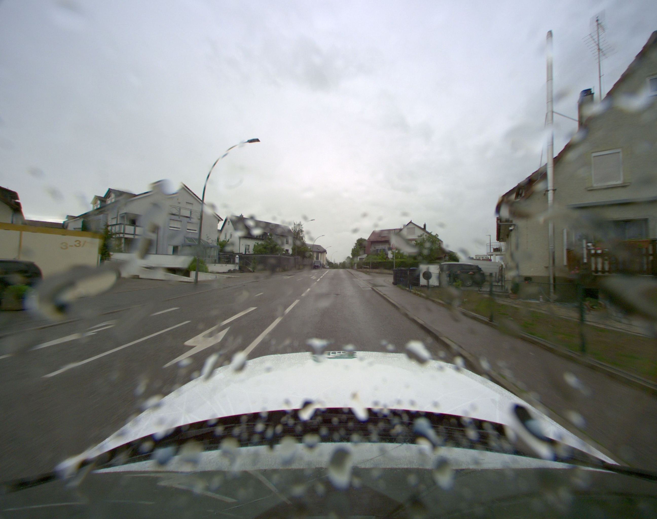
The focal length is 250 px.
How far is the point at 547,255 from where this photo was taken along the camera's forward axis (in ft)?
34.0

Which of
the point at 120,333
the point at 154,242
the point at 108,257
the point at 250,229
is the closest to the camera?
the point at 120,333

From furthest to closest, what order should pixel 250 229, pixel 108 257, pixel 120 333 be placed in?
pixel 250 229 → pixel 108 257 → pixel 120 333

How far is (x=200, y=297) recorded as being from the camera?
10937mm

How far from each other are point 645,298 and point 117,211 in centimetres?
3854

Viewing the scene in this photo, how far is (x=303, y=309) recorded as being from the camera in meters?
7.94

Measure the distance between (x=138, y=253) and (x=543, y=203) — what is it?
31961 mm

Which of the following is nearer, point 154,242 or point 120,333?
point 120,333

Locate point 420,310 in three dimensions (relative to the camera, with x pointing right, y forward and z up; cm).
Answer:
(255, 714, -150)

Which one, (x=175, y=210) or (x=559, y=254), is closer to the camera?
(x=559, y=254)

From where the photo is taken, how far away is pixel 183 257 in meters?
26.9

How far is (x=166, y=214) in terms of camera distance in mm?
27328

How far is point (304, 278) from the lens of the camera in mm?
23033

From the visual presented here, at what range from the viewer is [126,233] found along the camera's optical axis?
2478 cm

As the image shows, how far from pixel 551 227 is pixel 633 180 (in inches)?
116

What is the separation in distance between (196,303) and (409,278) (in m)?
9.29

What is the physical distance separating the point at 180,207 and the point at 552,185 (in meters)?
34.2

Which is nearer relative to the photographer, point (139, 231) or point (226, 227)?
point (139, 231)

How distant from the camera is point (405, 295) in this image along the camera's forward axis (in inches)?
394

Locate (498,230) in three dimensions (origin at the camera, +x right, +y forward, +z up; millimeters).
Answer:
(9738, 14426, 1600)

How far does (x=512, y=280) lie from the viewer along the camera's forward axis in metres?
10.6

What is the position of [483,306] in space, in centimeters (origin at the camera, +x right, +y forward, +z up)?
(499, 814, -157)

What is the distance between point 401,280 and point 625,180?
30.5 feet
